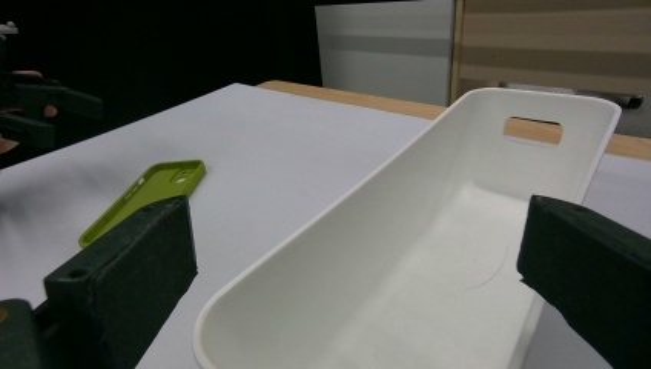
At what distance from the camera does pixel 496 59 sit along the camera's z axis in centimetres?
133.1

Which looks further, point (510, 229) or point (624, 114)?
point (624, 114)

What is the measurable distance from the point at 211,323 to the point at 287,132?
37.8 centimetres

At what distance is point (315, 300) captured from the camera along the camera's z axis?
0.178 m

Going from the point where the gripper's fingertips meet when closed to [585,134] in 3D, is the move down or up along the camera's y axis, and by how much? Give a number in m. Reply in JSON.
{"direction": "up", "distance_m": 0.042}

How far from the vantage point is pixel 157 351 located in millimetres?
217

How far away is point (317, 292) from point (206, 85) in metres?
1.222

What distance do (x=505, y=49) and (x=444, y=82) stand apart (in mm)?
271

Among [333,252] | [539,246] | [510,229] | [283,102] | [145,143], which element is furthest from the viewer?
[283,102]

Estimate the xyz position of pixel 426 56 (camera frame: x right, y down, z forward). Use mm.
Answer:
(453, -572, 1489)

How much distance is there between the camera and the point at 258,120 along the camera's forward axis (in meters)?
0.541

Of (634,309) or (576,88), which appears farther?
(576,88)

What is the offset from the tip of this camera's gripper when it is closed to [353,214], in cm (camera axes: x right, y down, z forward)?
(0.7, 1.0, 7.0)

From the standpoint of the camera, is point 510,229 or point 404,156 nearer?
point 404,156

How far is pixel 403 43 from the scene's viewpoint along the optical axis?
5.005ft

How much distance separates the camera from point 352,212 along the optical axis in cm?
18.1

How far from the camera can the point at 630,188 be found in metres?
0.285

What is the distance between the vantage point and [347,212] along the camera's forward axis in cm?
17.7

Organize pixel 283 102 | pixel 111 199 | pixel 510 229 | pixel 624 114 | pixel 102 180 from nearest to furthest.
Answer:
pixel 510 229
pixel 111 199
pixel 102 180
pixel 283 102
pixel 624 114

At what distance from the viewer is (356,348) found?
0.199 metres

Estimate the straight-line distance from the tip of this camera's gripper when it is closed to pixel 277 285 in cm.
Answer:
6.3

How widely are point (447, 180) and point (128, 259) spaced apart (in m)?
0.259

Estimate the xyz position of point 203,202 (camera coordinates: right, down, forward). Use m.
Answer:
(-0.131, 0.020, 0.360)

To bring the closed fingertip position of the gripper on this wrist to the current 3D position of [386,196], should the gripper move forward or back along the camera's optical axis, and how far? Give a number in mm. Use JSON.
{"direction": "forward", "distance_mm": 92}

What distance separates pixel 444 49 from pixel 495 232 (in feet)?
4.466

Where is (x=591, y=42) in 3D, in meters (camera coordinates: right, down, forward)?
(0.890, -0.473, 1.105)

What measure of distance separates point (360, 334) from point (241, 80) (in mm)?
1305
